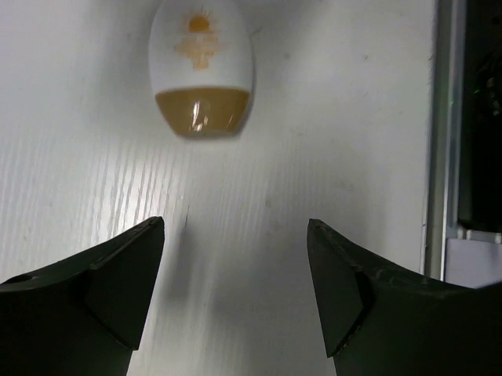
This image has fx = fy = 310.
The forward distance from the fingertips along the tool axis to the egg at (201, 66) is 8.2 cm.
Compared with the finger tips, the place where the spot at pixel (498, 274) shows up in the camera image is lower.
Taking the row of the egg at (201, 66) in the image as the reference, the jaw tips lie below it.
